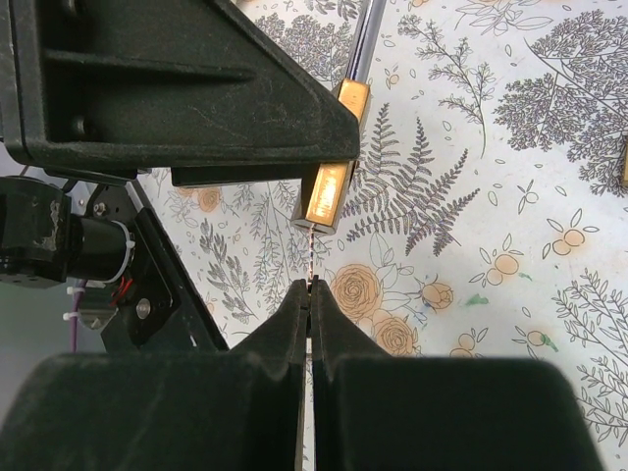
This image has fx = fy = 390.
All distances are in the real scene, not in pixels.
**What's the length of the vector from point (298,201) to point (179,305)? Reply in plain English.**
Approximately 28 cm.

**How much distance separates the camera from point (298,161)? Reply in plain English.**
Estimated at 11 cm.

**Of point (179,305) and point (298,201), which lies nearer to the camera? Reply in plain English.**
Point (298,201).

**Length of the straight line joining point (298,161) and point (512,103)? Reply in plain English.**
The distance is about 19 cm.

